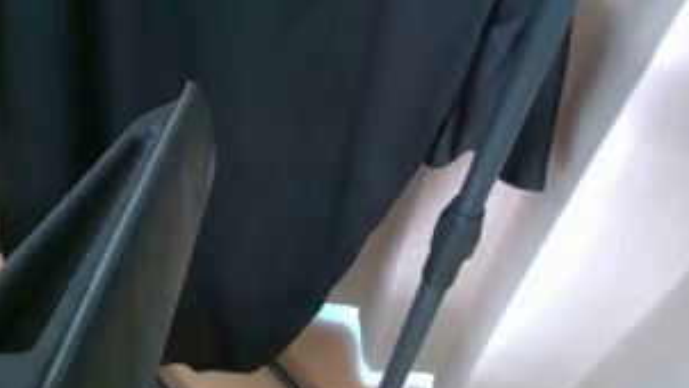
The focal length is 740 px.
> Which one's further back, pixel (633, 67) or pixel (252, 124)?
Pixel (252, 124)
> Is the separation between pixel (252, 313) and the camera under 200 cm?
Yes
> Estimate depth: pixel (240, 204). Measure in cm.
Approx. 82 cm
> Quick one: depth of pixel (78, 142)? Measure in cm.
Approx. 73 cm
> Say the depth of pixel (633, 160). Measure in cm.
Approx. 65 cm
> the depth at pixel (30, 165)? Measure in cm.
Approx. 73 cm
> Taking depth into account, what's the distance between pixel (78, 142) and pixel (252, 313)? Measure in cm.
Approx. 32 cm
